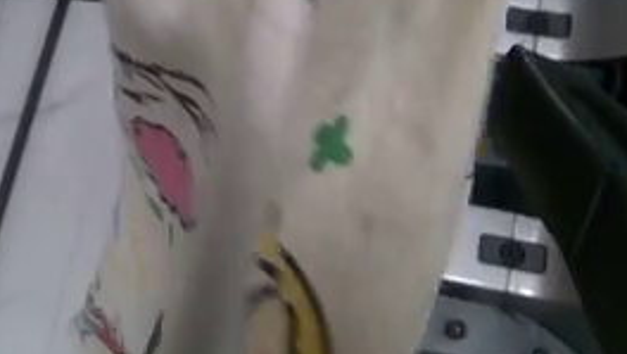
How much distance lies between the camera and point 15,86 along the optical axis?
3.882ft

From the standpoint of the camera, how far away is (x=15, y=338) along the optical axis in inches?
43.00

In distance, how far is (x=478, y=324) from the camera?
1.157ft

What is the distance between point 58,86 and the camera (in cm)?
117.7

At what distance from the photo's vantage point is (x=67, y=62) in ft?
3.877
